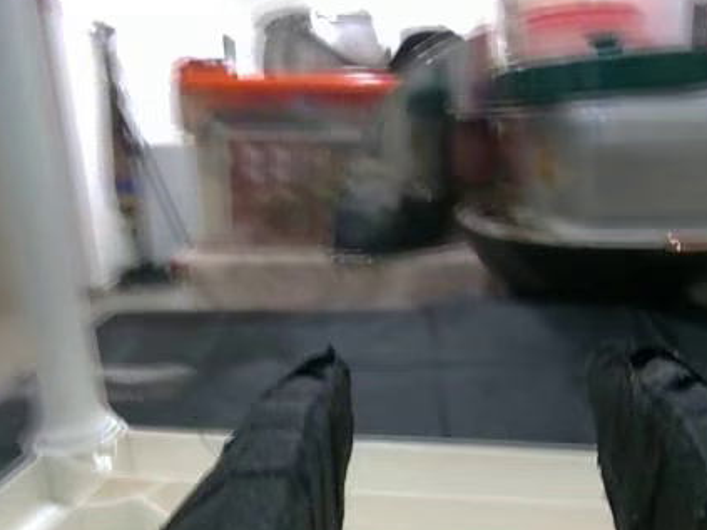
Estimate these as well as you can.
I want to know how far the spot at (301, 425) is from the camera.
Its depth is about 3.1 inches.
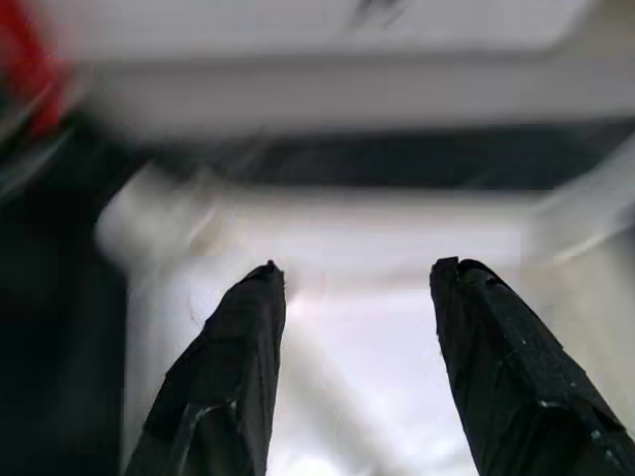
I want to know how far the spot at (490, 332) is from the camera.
Its depth is about 2.8 inches.
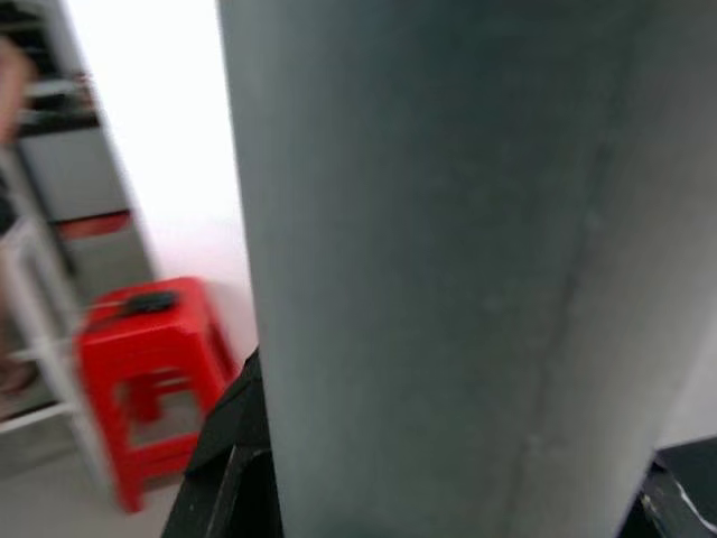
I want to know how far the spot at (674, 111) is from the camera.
Its depth is about 1.5 inches.
